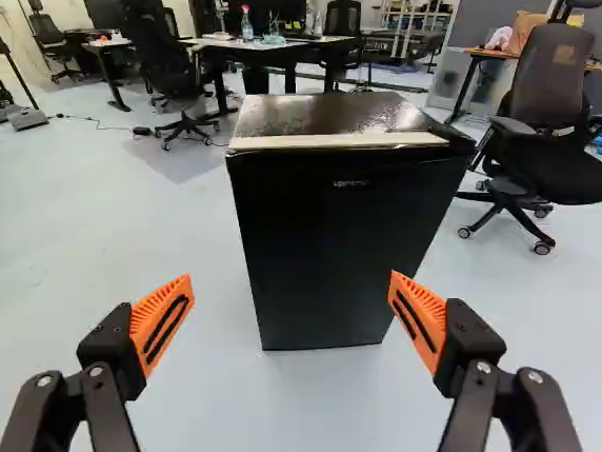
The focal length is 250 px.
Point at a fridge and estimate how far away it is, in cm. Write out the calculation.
Location: (328, 240)
Edges: (239, 224), (444, 215)
Span in pixels = √((444 − 239)² + (224 − 215)²) = 205 px
Actual span ≈ 46.1 cm
Depth = focal length × actual span / span in pixels = 250 × 46.1 / 205 = 56.2 cm
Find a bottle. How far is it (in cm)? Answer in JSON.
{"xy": [248, 24], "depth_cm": 214.7}
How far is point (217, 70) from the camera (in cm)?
280.3
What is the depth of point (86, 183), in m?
1.98
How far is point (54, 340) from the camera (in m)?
0.99
